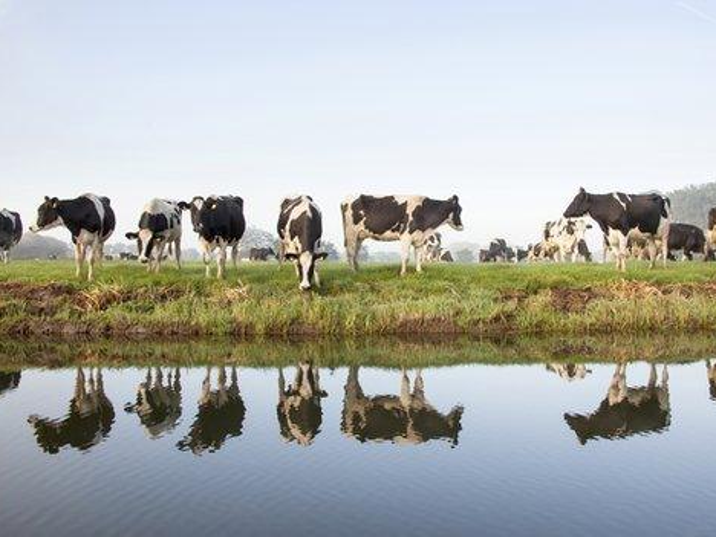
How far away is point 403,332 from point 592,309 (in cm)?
557

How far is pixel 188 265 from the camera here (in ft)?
101

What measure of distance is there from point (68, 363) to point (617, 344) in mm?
13129

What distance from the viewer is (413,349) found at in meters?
18.6

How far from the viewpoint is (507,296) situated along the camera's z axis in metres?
22.7

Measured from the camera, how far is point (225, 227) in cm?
2444

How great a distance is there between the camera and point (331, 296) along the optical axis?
22.6 m

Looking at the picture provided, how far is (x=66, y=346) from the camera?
19.6 metres

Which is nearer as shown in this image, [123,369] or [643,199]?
[123,369]

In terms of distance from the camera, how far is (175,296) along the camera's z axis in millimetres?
22594

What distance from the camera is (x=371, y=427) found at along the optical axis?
11.3 meters

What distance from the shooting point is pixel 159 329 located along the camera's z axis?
21.3 meters

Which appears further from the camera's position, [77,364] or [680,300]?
[680,300]

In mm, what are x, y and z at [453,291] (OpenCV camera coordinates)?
(2911, 698, 22793)

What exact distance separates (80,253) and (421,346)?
12.0m

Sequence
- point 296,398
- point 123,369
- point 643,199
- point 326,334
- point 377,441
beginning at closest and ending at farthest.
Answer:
point 377,441 → point 296,398 → point 123,369 → point 326,334 → point 643,199

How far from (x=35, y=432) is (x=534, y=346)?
1189 cm

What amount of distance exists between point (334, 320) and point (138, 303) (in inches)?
227

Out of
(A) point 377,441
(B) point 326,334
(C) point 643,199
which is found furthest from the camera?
(C) point 643,199

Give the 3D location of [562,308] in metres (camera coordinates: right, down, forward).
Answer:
(6.04, 1.18, 21.97)

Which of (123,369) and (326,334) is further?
(326,334)

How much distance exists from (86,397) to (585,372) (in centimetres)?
963

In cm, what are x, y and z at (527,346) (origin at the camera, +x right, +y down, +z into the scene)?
(427, 197, 1883)
